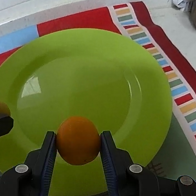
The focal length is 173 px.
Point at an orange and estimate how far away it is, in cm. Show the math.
Position in the image: (78, 140)
Edge pixels: (56, 140), (100, 140)
Size in the image = 100 - 56 = 44 px
Actual size: about 2.9 cm
Depth = focal length * actual size / size in the image = 173 * 2.9 / 44 = 11.4 cm
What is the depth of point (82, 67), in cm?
21.8
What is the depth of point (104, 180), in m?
0.126
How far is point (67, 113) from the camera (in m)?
0.184
